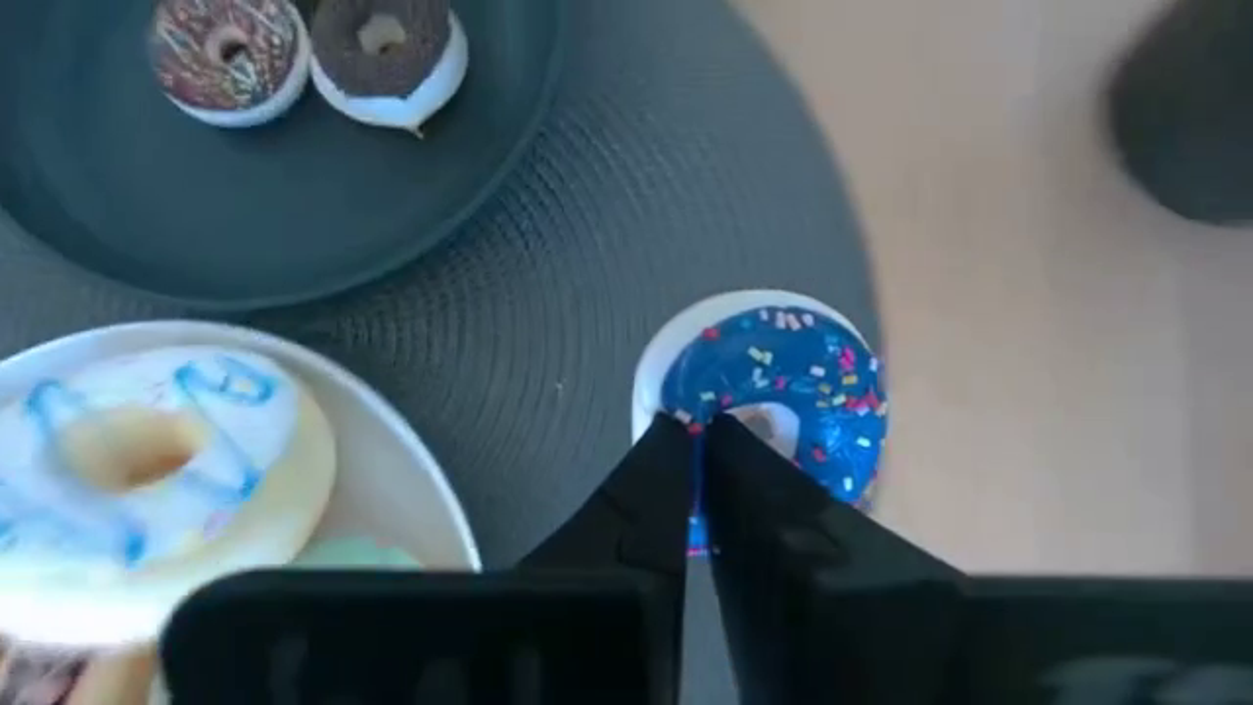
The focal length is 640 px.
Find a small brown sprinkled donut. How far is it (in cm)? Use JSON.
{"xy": [380, 38], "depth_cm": 20.3}
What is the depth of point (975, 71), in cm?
23.4
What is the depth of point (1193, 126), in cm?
19.3
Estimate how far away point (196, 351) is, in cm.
18.0
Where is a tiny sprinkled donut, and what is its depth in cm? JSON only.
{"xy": [228, 46], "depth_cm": 20.4}
